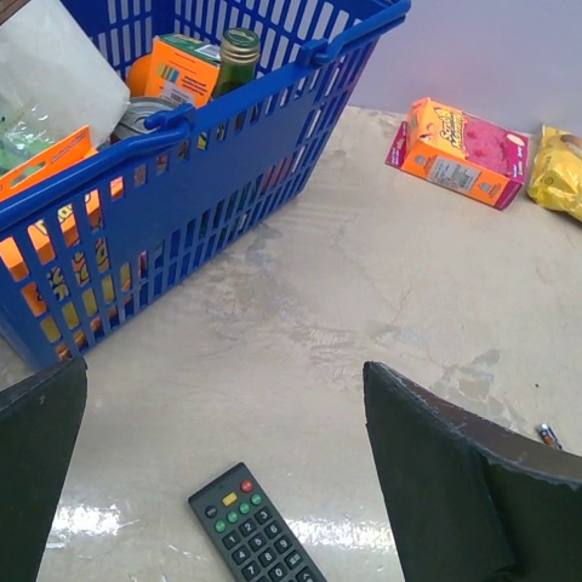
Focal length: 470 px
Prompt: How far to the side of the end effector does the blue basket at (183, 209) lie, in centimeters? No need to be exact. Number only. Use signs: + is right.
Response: -4

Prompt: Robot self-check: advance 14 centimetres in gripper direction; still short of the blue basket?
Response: yes

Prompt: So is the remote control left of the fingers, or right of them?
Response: right

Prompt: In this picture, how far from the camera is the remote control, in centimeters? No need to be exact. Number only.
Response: 30

